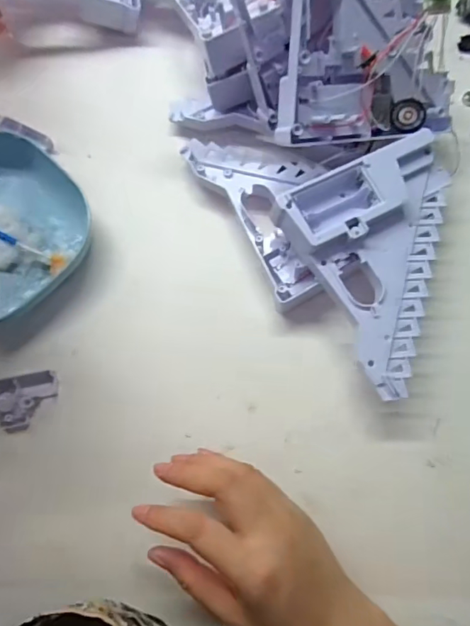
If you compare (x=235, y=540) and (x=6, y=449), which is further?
(x=6, y=449)

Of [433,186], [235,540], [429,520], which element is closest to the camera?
[235,540]

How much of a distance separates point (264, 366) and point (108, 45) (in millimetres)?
322

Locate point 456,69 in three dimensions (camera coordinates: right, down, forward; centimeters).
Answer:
(19.5, -21.2, 44.0)

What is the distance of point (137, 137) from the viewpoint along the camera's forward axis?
1.439 ft

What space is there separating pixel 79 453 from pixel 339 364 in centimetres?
20.2

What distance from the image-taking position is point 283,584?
25.7 cm

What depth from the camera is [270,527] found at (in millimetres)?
267

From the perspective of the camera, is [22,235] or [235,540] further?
[22,235]

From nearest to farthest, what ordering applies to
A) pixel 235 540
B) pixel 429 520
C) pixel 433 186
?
pixel 235 540
pixel 429 520
pixel 433 186

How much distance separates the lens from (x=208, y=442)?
1.174ft

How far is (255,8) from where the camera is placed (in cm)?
37.5

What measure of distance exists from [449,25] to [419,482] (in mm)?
393

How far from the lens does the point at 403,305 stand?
344 mm

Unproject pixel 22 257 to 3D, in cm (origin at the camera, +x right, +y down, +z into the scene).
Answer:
(-16.2, -4.2, 38.9)

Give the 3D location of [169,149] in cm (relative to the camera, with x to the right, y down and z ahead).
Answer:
(-5.5, -13.8, 43.3)

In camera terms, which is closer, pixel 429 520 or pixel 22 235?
pixel 429 520

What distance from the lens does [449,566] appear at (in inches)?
12.88

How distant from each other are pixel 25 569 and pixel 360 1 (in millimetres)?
441

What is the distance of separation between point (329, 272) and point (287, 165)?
109 mm

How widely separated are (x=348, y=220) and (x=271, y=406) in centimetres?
14.4

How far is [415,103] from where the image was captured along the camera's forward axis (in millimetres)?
368

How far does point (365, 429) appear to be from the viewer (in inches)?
13.95
